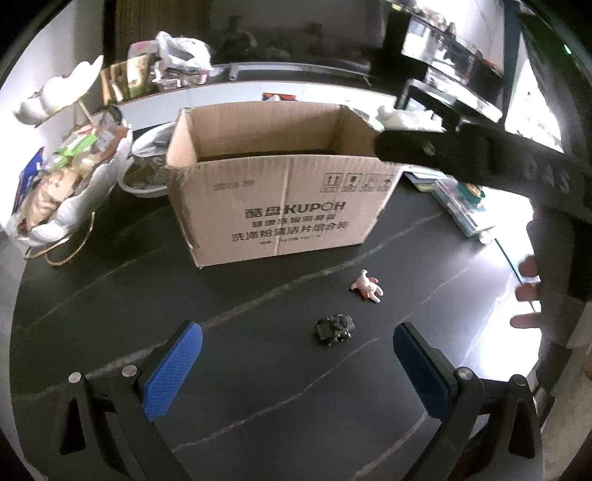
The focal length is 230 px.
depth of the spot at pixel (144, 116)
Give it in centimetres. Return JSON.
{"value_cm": 90.8}
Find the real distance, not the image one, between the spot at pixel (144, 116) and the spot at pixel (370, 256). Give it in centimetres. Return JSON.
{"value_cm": 140.0}
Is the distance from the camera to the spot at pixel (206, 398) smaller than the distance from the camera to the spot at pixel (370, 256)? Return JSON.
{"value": true}
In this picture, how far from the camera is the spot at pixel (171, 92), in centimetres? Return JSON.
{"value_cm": 85.6}
